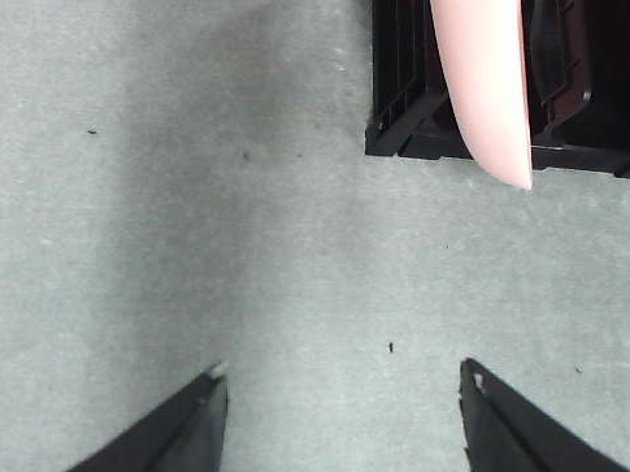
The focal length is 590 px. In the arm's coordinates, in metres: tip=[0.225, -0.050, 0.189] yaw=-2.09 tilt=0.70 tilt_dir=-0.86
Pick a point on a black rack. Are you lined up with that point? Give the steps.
Black rack: pixel (611, 111)
Going straight down, the gripper lands at: (251, 402)
Error right in the image ≈ 0.200 m
Error up in the image ≈ 0.165 m
Image right, in the arm's axes = (cos(yaw), sin(yaw)) = (cos(-2.09), sin(-2.09)) = (-0.496, -0.868)
Image up, in the arm's axes = (-sin(yaw), cos(yaw)) = (0.868, -0.496)
Move = error right × image right + error up × image up = 0.200 × (-0.496, -0.868) + 0.165 × (0.868, -0.496) = (0.044, -0.255) m
Goal = tip + move = (0.225, -0.050) + (0.044, -0.255) = (0.269, -0.305) m
Length of the move = √(0.044² + (-0.255)²) = 0.259 m
Lined up (within 0.02 m)? 0.259 ≥ 0.02, so no
